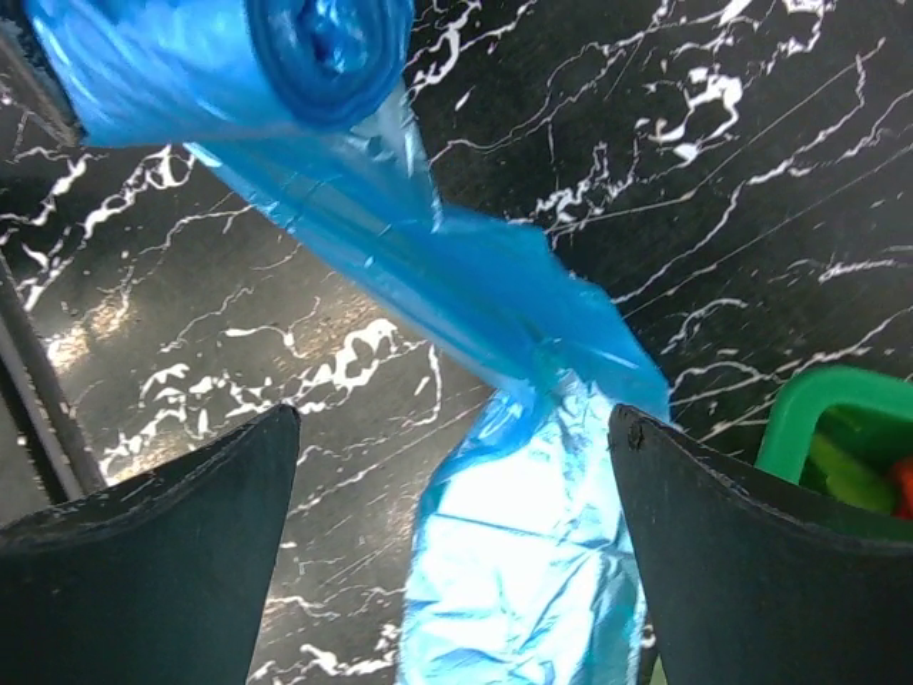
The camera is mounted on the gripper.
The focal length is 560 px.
Operator check: the tight roll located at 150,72 left or right of TCP?
A. left
B. right
A
distance left right from fingers to the blue trash bag located at 280,92?
A. 2.2 cm left
B. 2.2 cm right
A
Along the direction of approach, how far does the tight roll lie ahead of the tips?
0.9 cm
